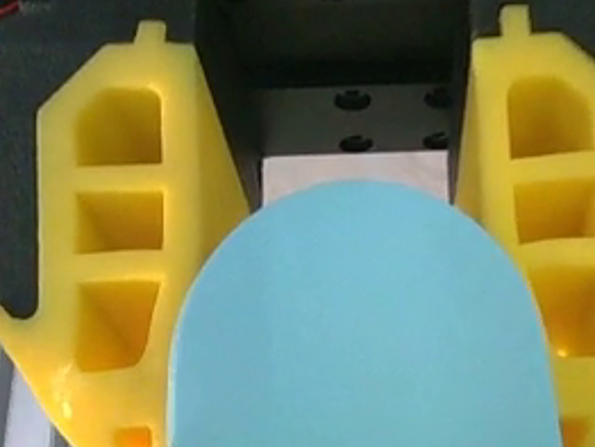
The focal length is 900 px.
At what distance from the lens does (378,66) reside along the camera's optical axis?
15.0 cm

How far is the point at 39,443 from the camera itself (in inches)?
15.34

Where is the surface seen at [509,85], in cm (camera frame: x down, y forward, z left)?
(-1.7, 10.6, -2.6)

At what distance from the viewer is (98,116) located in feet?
0.373

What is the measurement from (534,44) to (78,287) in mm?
62

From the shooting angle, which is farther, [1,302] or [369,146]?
[369,146]

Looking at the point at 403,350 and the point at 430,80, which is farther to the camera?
the point at 430,80

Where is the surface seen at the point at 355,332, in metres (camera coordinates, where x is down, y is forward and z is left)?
(0.011, 0.093, -0.006)

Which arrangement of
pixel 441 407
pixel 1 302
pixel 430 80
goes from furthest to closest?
pixel 430 80, pixel 1 302, pixel 441 407

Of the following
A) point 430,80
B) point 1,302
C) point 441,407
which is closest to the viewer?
point 441,407

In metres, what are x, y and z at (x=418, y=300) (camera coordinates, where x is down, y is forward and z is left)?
(0.008, 0.093, -0.013)

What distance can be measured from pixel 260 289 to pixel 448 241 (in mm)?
21

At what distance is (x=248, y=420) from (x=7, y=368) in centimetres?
34.2

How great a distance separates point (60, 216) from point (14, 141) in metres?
0.011

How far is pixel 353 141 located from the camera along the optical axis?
6.59 inches

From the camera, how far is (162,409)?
107mm

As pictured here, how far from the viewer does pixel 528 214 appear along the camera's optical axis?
10.8 cm

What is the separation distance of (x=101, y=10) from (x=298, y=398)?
5.5cm

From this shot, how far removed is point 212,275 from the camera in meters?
0.097

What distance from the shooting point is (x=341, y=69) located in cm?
15.1

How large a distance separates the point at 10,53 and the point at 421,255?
0.058 meters

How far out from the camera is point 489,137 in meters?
0.105
